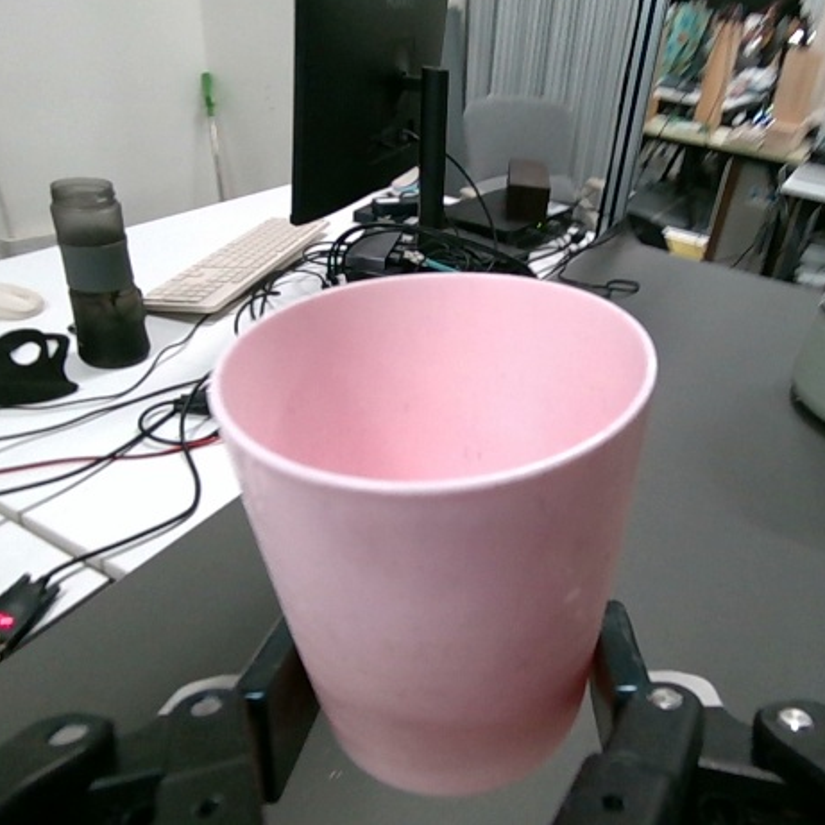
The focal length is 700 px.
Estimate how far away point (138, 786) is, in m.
0.103
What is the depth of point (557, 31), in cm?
234.9
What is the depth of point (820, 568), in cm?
66.2
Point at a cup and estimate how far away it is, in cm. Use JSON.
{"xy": [433, 430], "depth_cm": 14.9}
